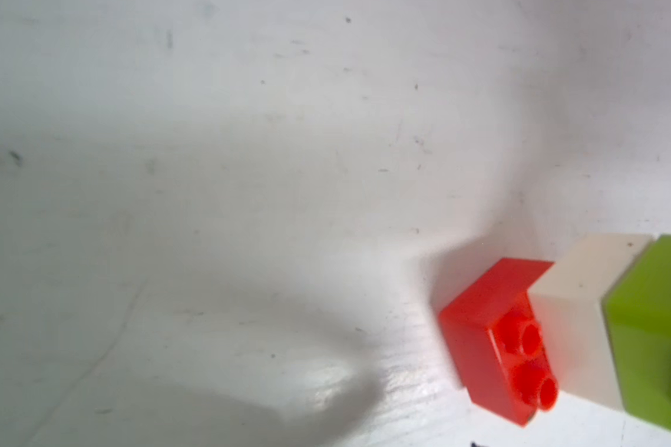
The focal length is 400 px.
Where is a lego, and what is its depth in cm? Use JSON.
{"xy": [488, 323], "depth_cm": 10.0}
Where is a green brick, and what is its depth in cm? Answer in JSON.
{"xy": [656, 315], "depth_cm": 8.3}
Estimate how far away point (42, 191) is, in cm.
7.4
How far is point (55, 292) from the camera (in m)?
0.076
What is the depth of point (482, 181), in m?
0.116
